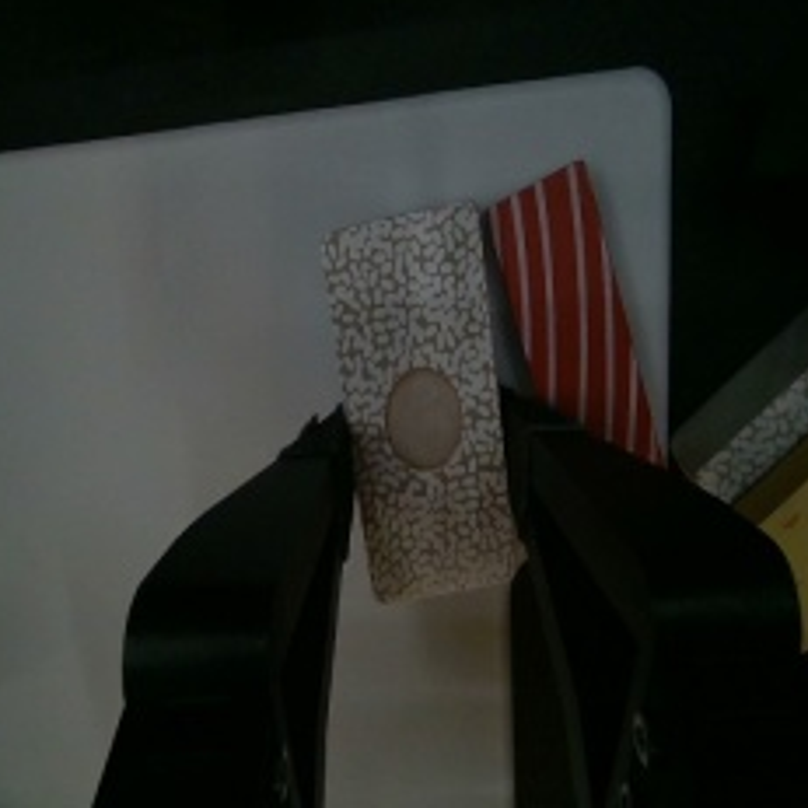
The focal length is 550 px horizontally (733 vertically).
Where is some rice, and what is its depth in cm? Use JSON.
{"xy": [417, 438], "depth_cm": 12.9}
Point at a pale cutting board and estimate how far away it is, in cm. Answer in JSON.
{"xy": [162, 299], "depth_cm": 16.3}
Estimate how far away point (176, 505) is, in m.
0.173
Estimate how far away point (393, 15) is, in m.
0.143
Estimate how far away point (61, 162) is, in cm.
16.2
